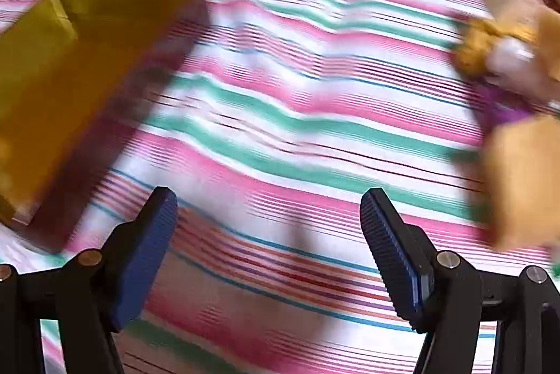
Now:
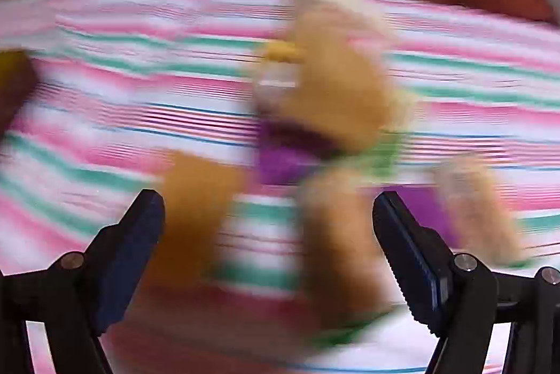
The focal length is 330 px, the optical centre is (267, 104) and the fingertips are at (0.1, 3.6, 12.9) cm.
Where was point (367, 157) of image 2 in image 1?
out of view
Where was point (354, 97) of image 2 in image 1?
out of view
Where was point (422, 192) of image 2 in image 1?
out of view
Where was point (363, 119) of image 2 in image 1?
out of view
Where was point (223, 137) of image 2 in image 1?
[442, 95]
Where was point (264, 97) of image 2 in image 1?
[502, 62]
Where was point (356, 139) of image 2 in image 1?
out of view
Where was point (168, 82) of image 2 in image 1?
[364, 38]
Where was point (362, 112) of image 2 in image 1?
out of view
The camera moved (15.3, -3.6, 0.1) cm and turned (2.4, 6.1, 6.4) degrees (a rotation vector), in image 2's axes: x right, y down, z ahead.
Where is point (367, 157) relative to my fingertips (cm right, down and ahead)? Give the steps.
In image 1: out of view, so can't triangulate
Depth by eye ≈ 19.2 cm
Right of the camera ≈ 6.1 cm
Down from the camera ≈ 3.2 cm
From the fingertips = (right, down, depth) − fingertips = (6.1, 3.2, 19.2) − (0.1, 3.6, 12.9) = (6.0, -0.4, 6.3) cm
Would closing now pinch that exact spot? no
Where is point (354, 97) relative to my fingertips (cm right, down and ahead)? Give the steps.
In image 1: out of view, so can't triangulate
Depth by eye ≈ 16.0 cm
Right of the camera = (x − centre x) × depth ÷ focal length = (354 − 267) × 16.0 ÷ 330 = 4.2 cm
Down from the camera = (y − centre y) × depth ÷ focal length = (97 − 104) × 16.0 ÷ 330 = -0.3 cm
From the fingertips = (right, down, depth) − fingertips = (4.2, -0.3, 16.0) − (0.1, 3.6, 12.9) = (4.1, -3.9, 3.1) cm
Would closing now pinch that exact spot? no
